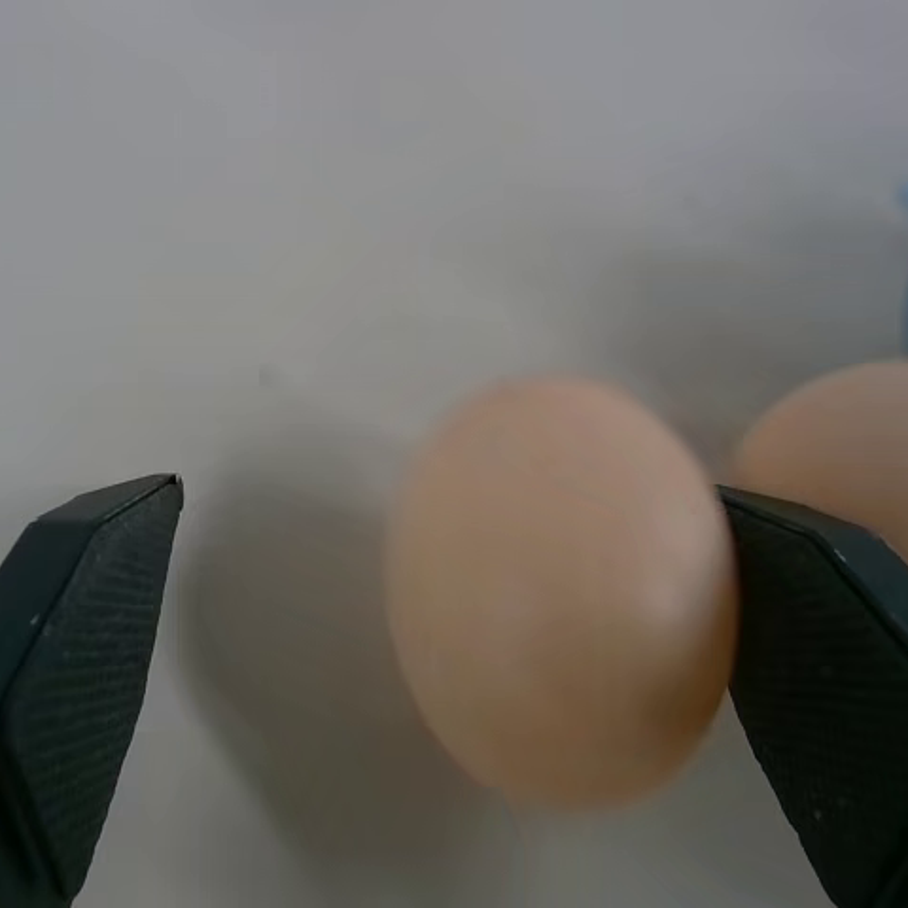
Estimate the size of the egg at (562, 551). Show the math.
True size ≈ 4.9 cm
Opposite edges: (562, 379), (562, 806)
Apparent size = 806 - 379 = 427 px
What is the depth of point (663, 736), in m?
0.076
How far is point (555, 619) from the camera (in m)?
0.073
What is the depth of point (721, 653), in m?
0.080
